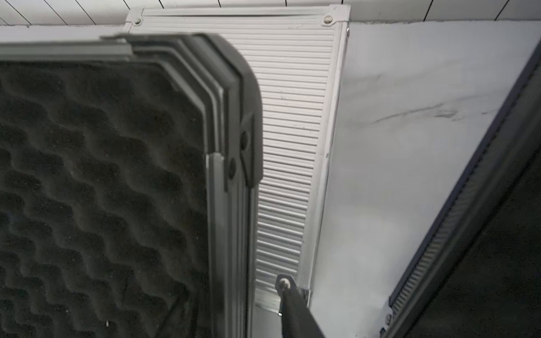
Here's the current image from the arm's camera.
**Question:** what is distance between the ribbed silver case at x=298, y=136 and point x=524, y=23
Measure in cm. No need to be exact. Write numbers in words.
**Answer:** twenty-three centimetres

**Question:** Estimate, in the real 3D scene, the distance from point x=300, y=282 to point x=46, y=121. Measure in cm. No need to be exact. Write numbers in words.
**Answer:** fourteen centimetres

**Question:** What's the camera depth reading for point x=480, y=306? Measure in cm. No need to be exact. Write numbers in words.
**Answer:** fourteen centimetres

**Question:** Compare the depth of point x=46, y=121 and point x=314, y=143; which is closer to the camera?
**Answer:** point x=46, y=121

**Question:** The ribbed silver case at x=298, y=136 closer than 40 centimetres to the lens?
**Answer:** yes

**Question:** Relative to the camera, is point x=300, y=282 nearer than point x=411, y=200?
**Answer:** yes

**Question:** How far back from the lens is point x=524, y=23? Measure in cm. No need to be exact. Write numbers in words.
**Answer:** twenty-six centimetres

